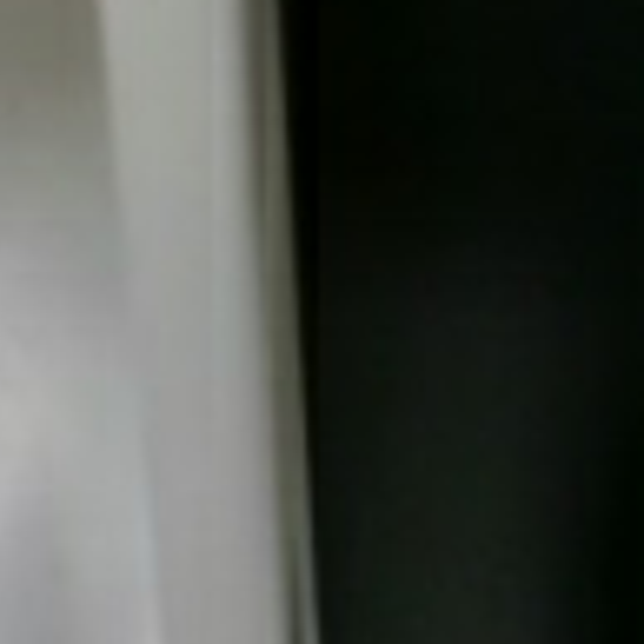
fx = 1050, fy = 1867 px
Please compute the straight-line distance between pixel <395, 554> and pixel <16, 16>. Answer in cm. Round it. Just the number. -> 4
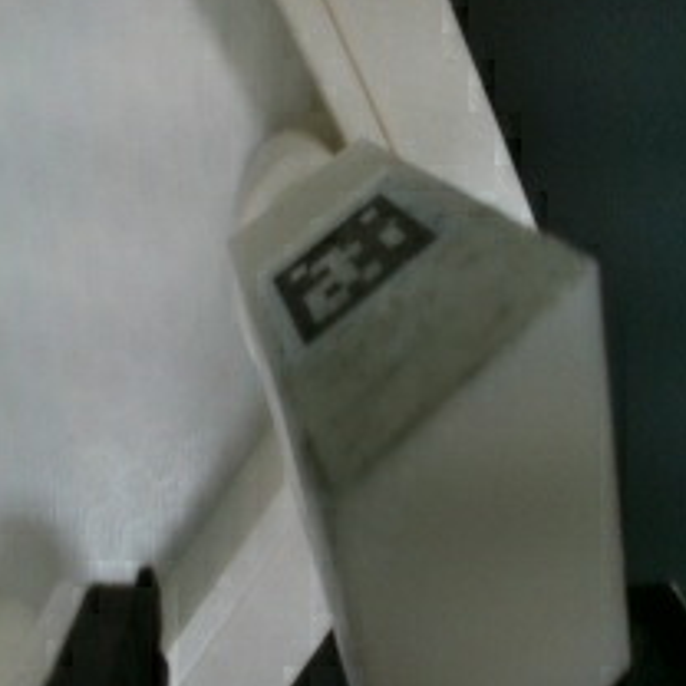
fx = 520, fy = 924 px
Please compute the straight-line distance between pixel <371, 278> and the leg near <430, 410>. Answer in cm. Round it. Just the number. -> 2
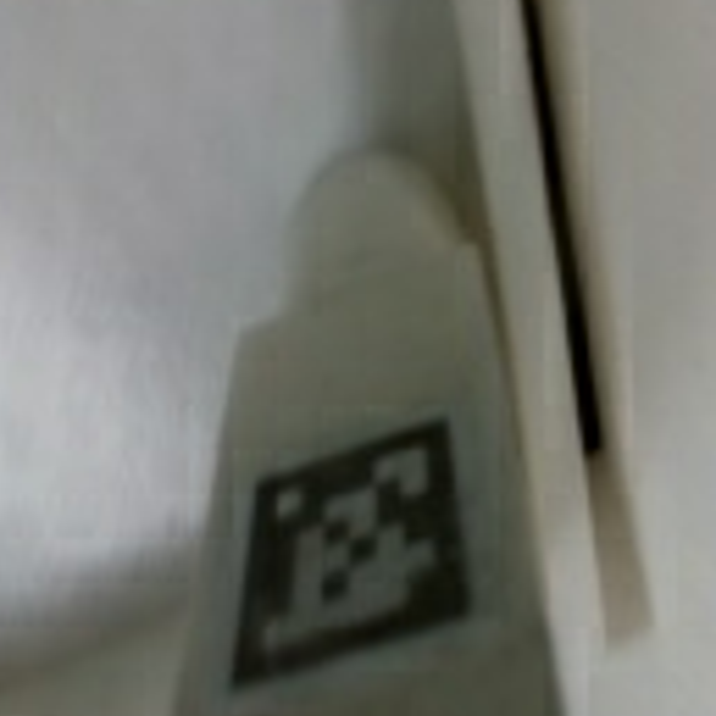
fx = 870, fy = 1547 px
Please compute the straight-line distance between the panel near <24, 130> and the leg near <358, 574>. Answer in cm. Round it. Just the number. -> 8
